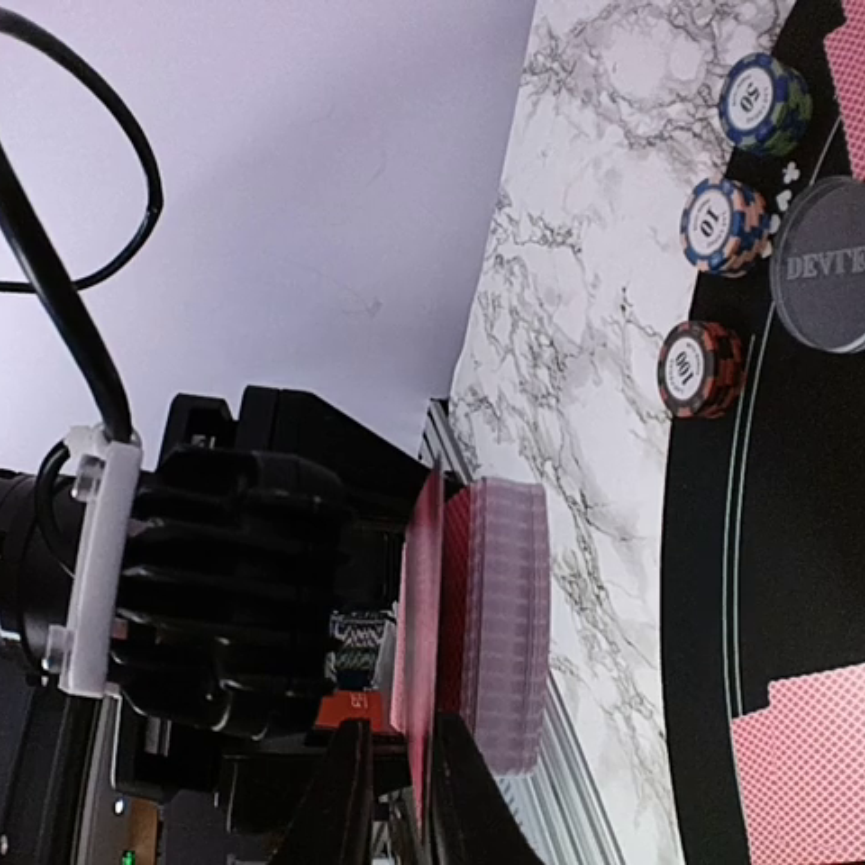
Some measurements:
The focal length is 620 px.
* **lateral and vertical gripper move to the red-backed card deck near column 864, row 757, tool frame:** 14.7cm to the right and 6.6cm down
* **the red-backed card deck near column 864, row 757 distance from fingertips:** 16.2cm
